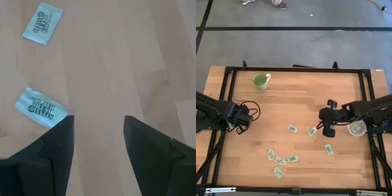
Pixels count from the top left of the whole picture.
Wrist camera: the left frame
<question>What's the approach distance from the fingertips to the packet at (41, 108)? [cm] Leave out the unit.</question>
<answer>10.6</answer>
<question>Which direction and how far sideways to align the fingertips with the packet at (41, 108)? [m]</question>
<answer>left 0.059</answer>
